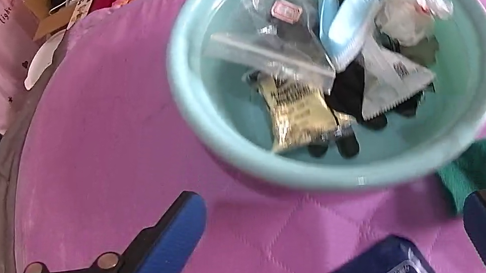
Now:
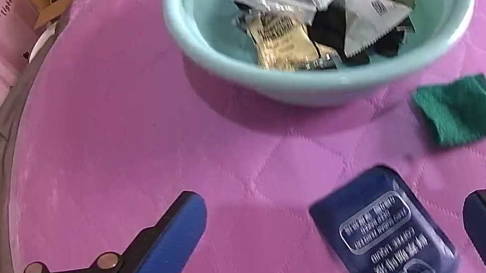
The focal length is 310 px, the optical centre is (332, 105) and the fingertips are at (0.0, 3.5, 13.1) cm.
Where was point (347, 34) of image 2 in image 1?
[366, 95]
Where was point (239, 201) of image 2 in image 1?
[255, 269]
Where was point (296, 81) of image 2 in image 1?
[309, 178]
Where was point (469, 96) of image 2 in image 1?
out of view
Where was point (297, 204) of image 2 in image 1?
[313, 272]
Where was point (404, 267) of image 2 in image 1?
out of view
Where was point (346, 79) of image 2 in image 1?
[363, 180]
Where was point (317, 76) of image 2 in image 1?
[332, 173]
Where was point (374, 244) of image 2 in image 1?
out of view
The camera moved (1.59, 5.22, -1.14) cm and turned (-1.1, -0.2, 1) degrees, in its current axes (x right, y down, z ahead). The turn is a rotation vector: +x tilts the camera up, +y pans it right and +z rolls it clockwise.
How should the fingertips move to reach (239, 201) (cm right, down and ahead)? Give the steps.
Same point in image 1: (255, 269)
Lens distortion: too large to triangulate
Depth ~ 23.5 cm
Right of the camera ~ -7.5 cm
Down from the camera ~ 7.9 cm
Offset = (right, down, depth) - fingertips = (-7.5, 7.9, 23.5) - (0.0, 3.5, 13.1) = (-7.5, 4.4, 10.4) cm
Between the fingers? no
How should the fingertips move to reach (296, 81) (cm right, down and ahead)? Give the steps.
Same point in image 1: (309, 178)
Lens distortion: small
Corrected for the turn = (309, 178) rotated by (1.1, 0.2, -1) degrees = (311, 172)
Shift in y = 172 - 81 = 91 px
Pixels from centre = 172 - 105 = 67 px
Depth = (focal length * move down - pixels from centre * move ahead) / shift = (310 * 5.22 - 67 * (-1.14)) / 91 = (1618.2 - (-76.38)) / 91 = 1694.58 / 91 = 18.6 cm
Right of the camera = (x - centre x) * depth / focal length = (296 - 332) * 18.6 / 310 = -2.2 cm
Down from the camera = (y - centre y) * depth / focal length = (81 - 105) * 18.6 / 310 = -1.4 cm
Offset = (right, down, depth) - fingertips = (-2.2, -1.4, 18.6) - (0.0, 3.5, 13.1) = (-2.2, -4.9, 5.5) cm
Between the fingers? no
